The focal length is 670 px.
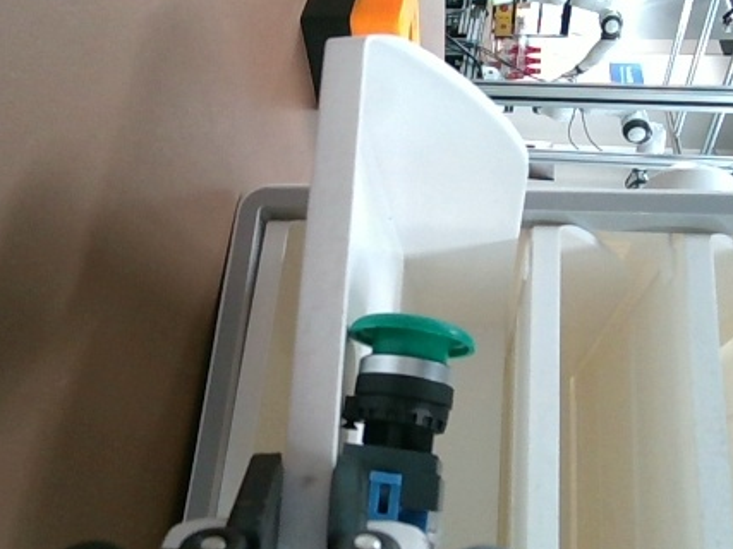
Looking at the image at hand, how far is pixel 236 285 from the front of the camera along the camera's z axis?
321mm

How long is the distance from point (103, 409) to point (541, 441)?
0.570 ft

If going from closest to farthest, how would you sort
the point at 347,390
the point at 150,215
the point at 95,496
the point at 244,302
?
the point at 347,390 → the point at 95,496 → the point at 150,215 → the point at 244,302

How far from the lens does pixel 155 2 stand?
24.3 centimetres

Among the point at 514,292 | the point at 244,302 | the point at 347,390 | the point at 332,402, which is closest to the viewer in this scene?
the point at 332,402

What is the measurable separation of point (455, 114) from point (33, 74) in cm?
13.9

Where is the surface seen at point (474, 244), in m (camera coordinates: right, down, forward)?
(0.053, -0.015, 0.327)

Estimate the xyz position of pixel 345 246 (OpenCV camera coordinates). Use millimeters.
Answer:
(-5, -7, 172)

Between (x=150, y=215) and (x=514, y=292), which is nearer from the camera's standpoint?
(x=150, y=215)

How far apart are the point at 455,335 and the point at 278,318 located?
148mm

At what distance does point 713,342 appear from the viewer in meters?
0.29

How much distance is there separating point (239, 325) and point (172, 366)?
4.4cm

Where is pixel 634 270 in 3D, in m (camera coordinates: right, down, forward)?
(0.136, -0.002, 0.343)

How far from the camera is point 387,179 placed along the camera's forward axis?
0.876 ft

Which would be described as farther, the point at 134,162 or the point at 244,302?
the point at 244,302

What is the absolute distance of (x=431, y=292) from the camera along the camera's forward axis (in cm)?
34.8

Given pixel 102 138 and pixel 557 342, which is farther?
pixel 557 342

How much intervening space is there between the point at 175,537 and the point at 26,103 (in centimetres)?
12.4

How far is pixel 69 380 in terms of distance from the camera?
8.26 inches

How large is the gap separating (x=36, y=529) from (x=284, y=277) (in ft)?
0.53

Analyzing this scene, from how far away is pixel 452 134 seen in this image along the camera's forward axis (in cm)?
25.2

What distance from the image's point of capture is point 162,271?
0.869ft

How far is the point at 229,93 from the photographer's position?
315 mm
